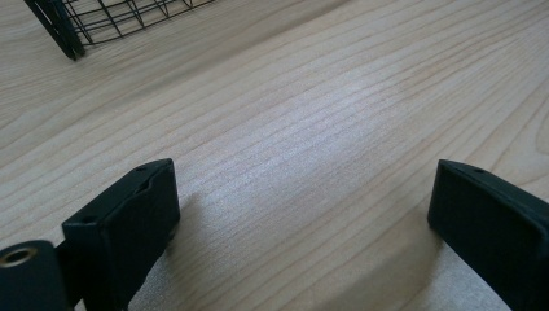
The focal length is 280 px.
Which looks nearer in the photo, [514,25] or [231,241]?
[231,241]

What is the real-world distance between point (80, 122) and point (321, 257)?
11.1 centimetres

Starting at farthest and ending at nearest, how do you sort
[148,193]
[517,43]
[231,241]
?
[517,43] > [231,241] > [148,193]

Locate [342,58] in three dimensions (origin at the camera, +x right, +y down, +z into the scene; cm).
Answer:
(3.2, -4.6, 13.4)

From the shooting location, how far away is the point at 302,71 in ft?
0.428

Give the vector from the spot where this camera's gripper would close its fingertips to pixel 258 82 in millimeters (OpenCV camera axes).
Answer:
(-17, -41, 14)

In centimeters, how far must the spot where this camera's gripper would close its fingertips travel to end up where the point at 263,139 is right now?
2.0

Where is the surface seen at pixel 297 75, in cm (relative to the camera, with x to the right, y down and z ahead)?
(1.0, -3.7, 12.9)

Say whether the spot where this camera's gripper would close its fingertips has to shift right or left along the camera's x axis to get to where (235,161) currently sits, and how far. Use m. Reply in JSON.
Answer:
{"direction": "left", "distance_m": 0.025}

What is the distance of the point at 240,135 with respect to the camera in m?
0.115

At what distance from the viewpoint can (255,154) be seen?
111mm

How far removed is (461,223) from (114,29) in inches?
6.76

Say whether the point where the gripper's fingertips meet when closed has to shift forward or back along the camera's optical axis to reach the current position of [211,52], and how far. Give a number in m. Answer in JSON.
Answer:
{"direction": "forward", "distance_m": 0.023}

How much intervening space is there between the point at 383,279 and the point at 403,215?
0.92 inches

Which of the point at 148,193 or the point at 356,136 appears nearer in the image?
the point at 148,193

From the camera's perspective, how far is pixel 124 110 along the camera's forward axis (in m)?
0.120

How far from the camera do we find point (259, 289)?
0.291 ft

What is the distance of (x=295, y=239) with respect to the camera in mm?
96

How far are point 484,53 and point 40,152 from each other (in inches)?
8.01

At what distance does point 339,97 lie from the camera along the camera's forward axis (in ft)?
0.405

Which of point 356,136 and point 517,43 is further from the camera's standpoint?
point 517,43

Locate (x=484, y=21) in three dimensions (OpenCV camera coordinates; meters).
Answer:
(0.111, -0.071, 0.147)

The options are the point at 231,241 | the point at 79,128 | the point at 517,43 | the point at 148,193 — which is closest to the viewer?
the point at 148,193

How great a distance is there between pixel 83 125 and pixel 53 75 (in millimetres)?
35

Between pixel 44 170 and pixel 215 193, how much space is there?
68 millimetres

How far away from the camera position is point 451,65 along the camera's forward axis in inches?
5.22

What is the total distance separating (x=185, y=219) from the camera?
9.9cm
